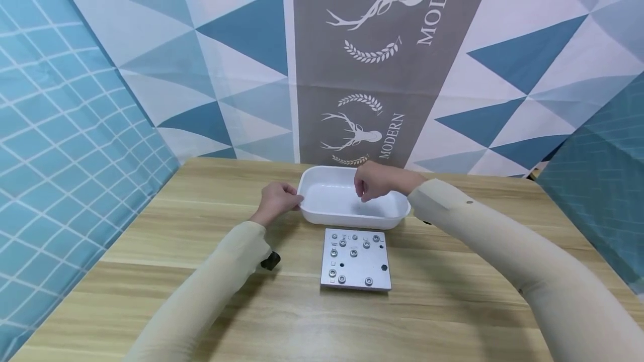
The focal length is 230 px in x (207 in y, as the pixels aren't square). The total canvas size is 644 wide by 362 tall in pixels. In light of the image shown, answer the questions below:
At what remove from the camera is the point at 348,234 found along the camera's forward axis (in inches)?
18.19

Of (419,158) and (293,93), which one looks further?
(419,158)

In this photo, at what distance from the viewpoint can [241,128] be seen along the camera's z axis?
600mm

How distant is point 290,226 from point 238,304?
182mm

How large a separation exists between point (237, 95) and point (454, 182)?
23.85 inches

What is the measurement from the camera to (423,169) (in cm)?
65.9

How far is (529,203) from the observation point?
22.87 inches

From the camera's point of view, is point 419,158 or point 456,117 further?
point 419,158

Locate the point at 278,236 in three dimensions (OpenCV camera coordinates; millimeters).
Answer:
(-104, 131, 492)

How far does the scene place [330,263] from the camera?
41.2 cm

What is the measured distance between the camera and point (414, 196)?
0.349 metres

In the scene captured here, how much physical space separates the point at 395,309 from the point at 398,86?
468 millimetres

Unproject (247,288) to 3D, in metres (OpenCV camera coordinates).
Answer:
(-0.139, 0.210, 0.409)

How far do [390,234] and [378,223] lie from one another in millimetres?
40

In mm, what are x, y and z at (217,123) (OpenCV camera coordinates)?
(-278, -161, 589)

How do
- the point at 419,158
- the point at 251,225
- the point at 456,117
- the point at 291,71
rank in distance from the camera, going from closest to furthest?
the point at 251,225 < the point at 291,71 < the point at 456,117 < the point at 419,158

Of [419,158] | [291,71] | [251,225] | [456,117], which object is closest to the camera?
[251,225]

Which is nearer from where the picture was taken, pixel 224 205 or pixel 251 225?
pixel 251 225

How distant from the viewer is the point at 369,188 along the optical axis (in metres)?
0.425

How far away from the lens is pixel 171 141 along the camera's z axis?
0.612m

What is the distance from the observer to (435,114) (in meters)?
0.529

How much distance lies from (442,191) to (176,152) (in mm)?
663

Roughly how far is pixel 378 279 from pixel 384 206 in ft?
0.673
